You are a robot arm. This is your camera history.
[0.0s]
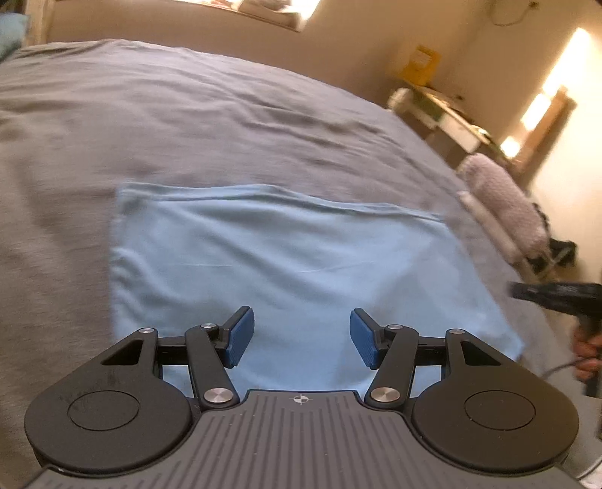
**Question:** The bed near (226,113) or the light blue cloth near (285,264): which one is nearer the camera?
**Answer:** The light blue cloth

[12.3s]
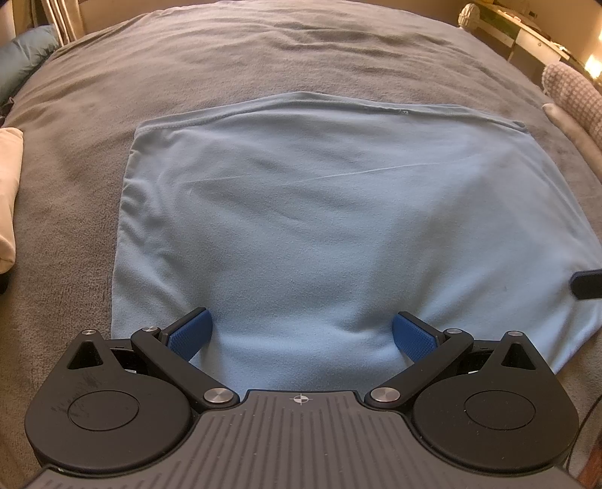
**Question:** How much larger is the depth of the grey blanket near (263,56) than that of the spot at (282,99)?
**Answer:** Approx. 8.2 centimeters

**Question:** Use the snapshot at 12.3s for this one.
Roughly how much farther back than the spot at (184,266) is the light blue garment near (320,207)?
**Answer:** Approx. 2.5 centimeters

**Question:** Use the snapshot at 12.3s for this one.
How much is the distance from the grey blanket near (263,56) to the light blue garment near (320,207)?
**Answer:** Approx. 27.1 centimeters

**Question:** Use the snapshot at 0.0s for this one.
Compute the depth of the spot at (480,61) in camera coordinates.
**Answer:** Approx. 141.3 centimeters

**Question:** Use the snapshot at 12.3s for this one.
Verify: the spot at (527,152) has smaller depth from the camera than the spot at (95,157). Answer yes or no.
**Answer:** No

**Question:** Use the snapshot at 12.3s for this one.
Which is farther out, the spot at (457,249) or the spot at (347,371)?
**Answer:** The spot at (457,249)

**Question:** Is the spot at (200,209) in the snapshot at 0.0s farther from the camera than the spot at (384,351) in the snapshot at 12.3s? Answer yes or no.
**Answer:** Yes

